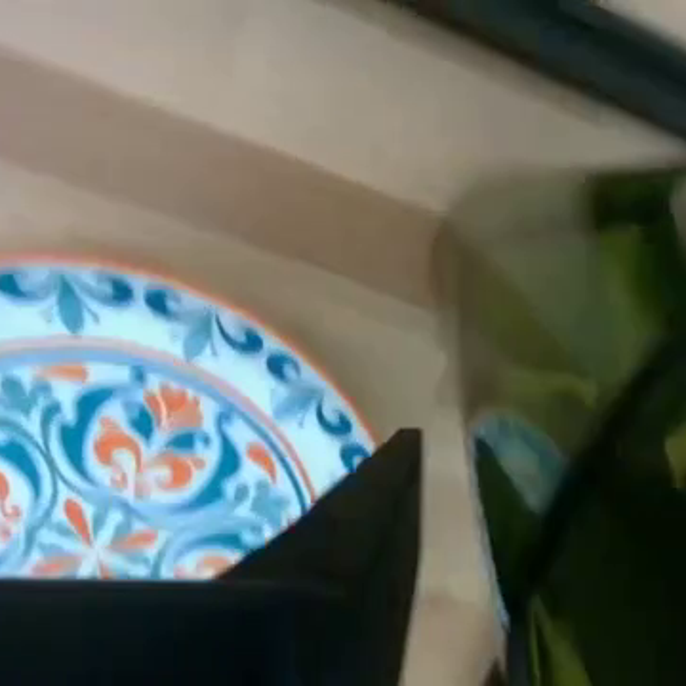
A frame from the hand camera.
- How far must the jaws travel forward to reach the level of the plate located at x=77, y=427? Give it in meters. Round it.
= 0.07
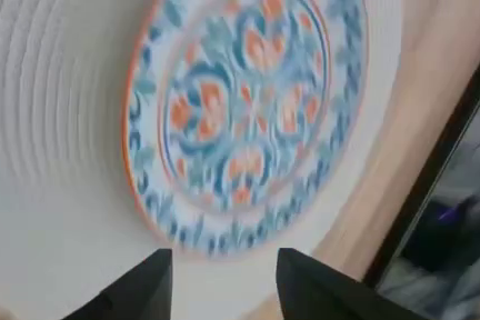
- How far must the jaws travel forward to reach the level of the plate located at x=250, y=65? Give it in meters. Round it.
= 0.13
